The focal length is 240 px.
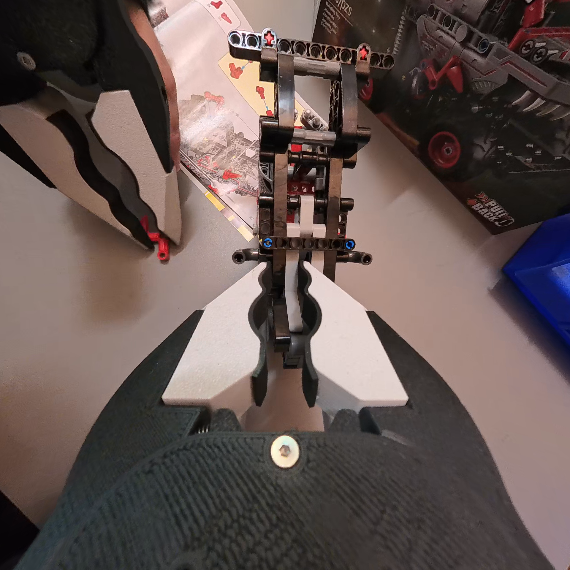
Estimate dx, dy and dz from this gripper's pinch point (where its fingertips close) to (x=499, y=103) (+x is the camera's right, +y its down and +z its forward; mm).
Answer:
(149, -112, 14)

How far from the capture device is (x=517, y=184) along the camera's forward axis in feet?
0.639

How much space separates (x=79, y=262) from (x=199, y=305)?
0.100 m

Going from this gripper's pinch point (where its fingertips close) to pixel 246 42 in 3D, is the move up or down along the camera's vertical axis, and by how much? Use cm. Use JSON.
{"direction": "up", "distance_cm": 10.4}

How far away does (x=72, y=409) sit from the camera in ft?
0.598

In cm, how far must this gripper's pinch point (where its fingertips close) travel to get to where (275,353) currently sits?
9.1

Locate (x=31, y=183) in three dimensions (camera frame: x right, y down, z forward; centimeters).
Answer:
(-20.4, -8.2, 19.2)

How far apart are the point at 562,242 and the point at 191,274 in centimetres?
31.0

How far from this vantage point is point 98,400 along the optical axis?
0.607ft

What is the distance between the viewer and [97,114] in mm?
120

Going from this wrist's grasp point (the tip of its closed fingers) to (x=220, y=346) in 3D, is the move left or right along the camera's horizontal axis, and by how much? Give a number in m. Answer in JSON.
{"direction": "left", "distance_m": 0.021}

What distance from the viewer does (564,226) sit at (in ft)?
0.710

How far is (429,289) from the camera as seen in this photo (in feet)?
0.756

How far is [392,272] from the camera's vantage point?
227 millimetres

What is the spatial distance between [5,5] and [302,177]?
0.138 metres

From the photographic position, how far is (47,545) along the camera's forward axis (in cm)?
4.1

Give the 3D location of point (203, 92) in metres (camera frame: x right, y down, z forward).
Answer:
(-0.071, -0.168, 0.208)

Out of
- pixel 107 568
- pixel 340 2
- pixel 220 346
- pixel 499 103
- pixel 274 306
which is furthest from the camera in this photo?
pixel 340 2

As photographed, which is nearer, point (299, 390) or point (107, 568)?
point (107, 568)

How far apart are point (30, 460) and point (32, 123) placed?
22.5 centimetres

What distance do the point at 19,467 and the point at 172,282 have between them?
0.556 ft

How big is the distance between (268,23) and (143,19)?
0.165 m

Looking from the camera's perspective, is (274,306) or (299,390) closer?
(274,306)

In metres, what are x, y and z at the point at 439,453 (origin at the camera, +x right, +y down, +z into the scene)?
(0.034, 0.037, 0.053)

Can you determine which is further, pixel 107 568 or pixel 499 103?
pixel 499 103

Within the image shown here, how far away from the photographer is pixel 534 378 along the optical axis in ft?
0.774

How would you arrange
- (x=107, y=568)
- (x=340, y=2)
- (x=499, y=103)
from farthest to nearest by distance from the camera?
(x=340, y=2)
(x=499, y=103)
(x=107, y=568)
